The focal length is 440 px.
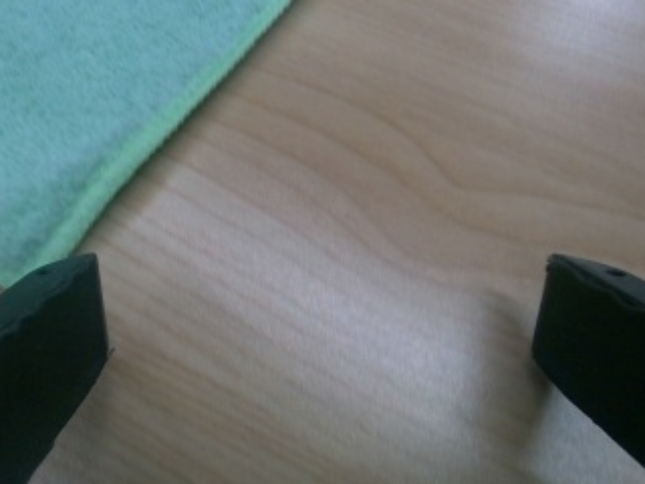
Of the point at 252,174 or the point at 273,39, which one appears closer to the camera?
the point at 252,174

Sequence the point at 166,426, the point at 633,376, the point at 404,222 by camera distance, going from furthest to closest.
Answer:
the point at 404,222 → the point at 166,426 → the point at 633,376

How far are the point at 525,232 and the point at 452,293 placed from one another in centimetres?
2.6

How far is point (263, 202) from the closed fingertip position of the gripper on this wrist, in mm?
22

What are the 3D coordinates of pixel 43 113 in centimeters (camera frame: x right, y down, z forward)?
(-8.4, -3.9, 12.4)

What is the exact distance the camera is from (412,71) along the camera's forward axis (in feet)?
0.45

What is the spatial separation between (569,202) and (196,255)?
97 millimetres

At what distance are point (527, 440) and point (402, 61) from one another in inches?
4.24

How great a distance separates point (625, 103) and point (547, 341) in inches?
3.52

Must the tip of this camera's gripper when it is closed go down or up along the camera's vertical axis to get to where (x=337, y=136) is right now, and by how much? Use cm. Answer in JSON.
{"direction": "up", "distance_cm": 3.6}

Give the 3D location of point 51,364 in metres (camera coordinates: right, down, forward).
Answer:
(-0.041, 0.019, 0.063)

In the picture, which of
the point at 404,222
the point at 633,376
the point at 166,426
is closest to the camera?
the point at 633,376

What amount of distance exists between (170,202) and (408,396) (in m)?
0.08

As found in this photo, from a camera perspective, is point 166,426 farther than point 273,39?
No

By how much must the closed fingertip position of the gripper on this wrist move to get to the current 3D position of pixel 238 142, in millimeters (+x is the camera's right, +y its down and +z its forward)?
(-21, -35, 10)

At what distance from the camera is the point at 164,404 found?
0.09 meters

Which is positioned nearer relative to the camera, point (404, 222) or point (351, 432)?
point (351, 432)

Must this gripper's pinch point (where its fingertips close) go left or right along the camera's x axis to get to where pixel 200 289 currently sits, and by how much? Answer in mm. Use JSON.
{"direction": "left", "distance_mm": 27}

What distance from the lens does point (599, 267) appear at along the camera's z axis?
0.263 feet

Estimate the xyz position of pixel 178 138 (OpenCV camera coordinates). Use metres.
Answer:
(-0.042, -0.030, 0.122)

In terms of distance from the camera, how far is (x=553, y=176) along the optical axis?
123mm

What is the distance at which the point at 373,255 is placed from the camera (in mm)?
111

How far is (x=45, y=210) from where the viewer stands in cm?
11.1

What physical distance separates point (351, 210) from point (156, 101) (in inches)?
2.67

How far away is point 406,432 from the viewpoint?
95 millimetres

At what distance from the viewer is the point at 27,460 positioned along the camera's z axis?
0.06 metres

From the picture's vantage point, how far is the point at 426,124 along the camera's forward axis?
12.8 cm
